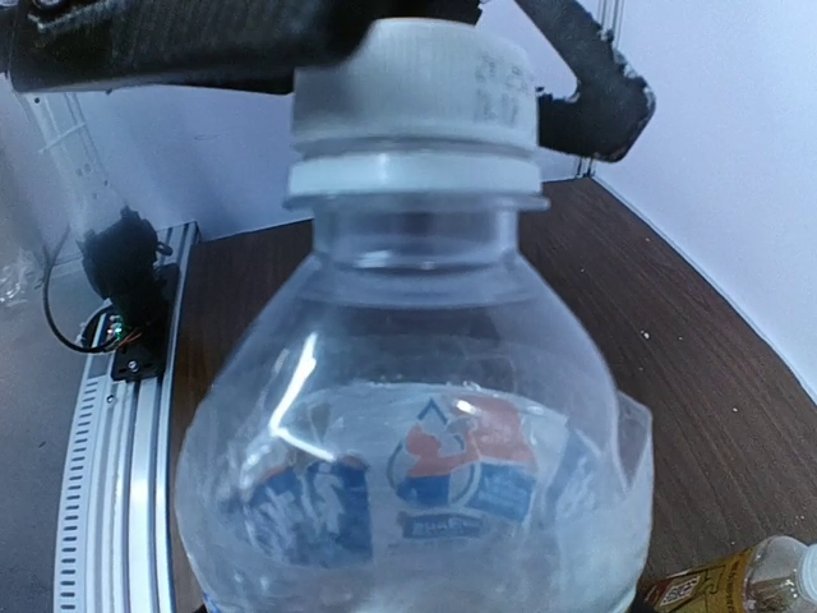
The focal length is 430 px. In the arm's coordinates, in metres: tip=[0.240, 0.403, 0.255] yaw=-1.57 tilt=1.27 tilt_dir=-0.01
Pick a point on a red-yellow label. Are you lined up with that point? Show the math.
Red-yellow label: pixel (710, 588)
Spot straight below the gripper: below the picture
Gap right in the picture ≈ 0.167 m
Gap up in the picture ≈ -0.013 m (measured in the arm's xy plane; from this camera angle, the point appears above the landing spot)
Picture right, in the arm's axes = (cos(yaw), sin(yaw)) = (cos(-1.57), sin(-1.57)) = (0.001, -1.000)
Picture up, in the arm's axes = (-sin(yaw), cos(yaw)) = (1.000, 0.001)
Move = gap right × picture right + gap up × picture up = 0.167 × (0.001, -1.000) + (-0.013) × (1.000, 0.001) = (-0.013, -0.167) m
Target = tip + move = (0.240, 0.403) + (-0.013, -0.167) = (0.227, 0.236) m
Length of the move = √((-0.013)² + (-0.167)²) = 0.168 m
Lined up (within 0.02 m)? 0.168 ≥ 0.02, so no
